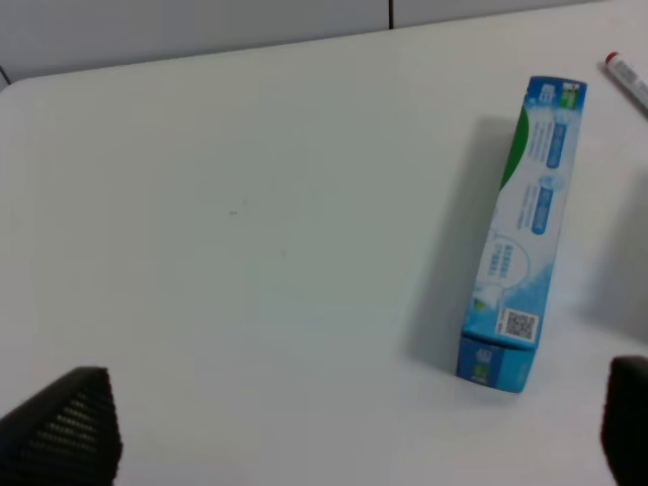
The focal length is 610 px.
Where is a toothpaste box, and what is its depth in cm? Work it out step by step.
Position in the image: (521, 232)
Opposite edges: (490, 225), (558, 239)
Span in pixels = sqrt((558 - 490)**2 + (239 - 225)**2) = 69 px
True span ~ 4.0 cm
Distance = focal length * true span / span in pixels = 610 * 4.0 / 69 = 35.4 cm
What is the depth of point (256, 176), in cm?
50.7
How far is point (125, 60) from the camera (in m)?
0.618
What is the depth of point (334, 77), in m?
0.578
